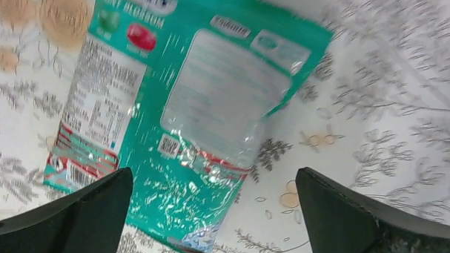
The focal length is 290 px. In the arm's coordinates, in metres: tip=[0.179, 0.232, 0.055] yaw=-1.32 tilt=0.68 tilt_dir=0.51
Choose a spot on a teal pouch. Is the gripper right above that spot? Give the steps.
Teal pouch: at (188, 61)
Where the gripper would land: (221, 163)
Error right in the picture ~ -0.017 m
Error up in the picture ~ 0.057 m
Picture right, in the arm's axes = (cos(yaw), sin(yaw)) = (cos(-1.32), sin(-1.32)) = (0.248, -0.969)
Picture up, in the arm's axes = (-sin(yaw), cos(yaw)) = (0.969, 0.248)
Move = error right * picture right + error up * picture up = -0.017 * (0.248, -0.969) + 0.057 * (0.969, 0.248) = (0.051, 0.031) m
New position = tip + move = (0.179, 0.232) + (0.051, 0.031) = (0.230, 0.263) m
Distance to move = sqrt(0.051**2 + 0.031**2) = 0.060 m
Lined up (within 0.02 m)? 0.060 >= 0.02, so no
